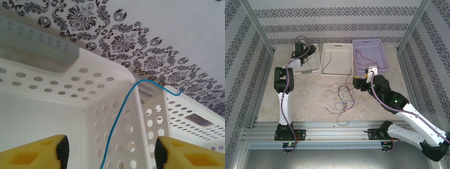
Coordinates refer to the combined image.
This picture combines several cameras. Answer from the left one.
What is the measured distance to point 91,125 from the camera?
189mm

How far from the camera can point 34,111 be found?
0.163 meters

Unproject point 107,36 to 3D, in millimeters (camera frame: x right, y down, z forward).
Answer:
(-6, -57, 191)

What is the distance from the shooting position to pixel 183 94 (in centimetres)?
22.1

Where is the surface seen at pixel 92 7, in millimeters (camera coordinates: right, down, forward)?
(-20, -76, 160)

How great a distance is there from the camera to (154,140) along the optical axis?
0.586ft

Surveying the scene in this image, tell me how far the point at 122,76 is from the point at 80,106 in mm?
74

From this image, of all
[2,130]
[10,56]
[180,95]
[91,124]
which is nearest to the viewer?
[10,56]

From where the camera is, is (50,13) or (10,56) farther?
(50,13)

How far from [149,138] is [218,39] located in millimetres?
147

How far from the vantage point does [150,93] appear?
0.692 feet

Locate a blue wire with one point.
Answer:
(113, 128)

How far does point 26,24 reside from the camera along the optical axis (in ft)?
0.571

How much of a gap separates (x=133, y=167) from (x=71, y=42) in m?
0.153

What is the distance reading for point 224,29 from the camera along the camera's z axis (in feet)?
0.605

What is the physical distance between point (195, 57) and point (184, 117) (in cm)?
9.4

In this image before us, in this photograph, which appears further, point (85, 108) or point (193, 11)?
point (85, 108)

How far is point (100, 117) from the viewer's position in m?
0.183
